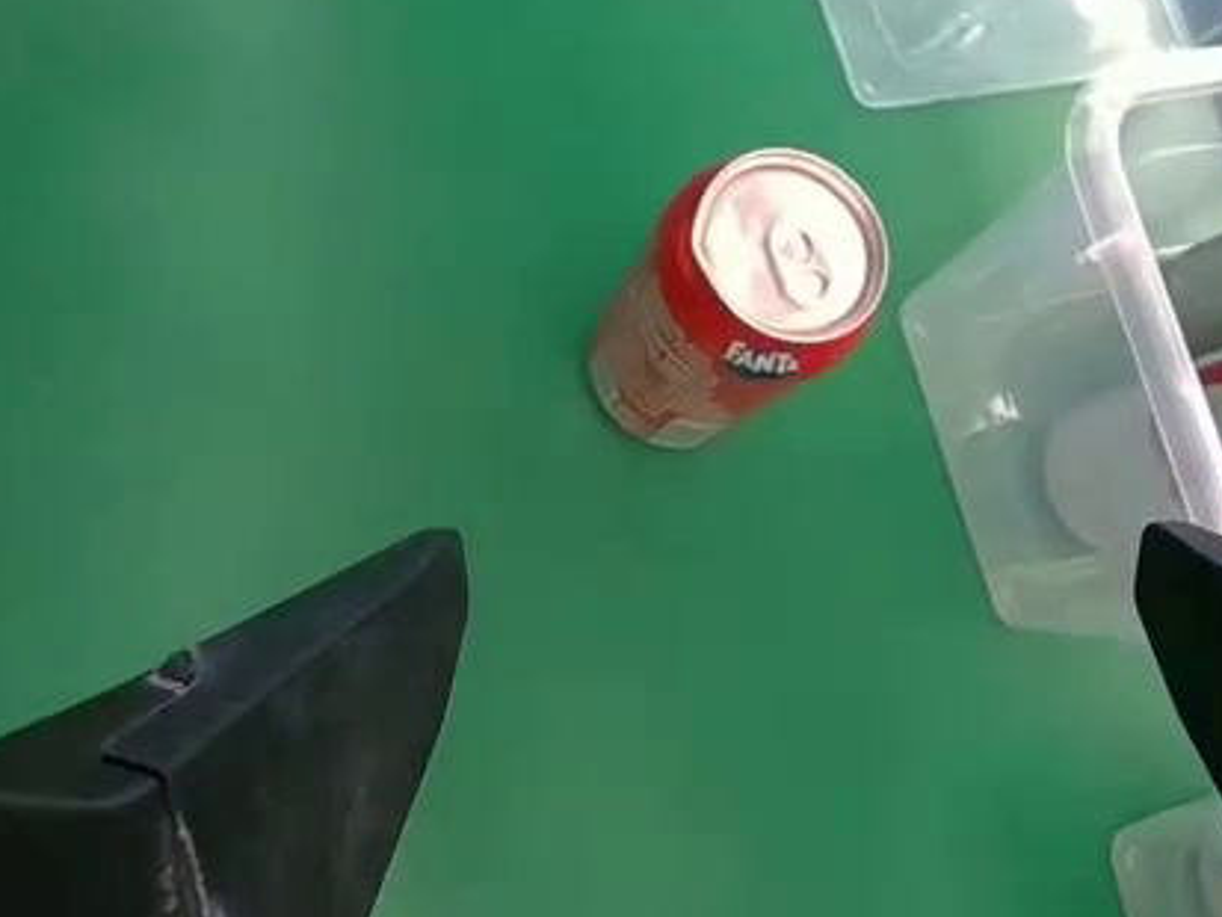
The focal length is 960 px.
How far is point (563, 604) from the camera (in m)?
0.335
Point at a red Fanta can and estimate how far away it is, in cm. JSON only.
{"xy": [741, 303], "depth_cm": 24.9}
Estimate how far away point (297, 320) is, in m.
0.326
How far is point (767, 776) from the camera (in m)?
0.347
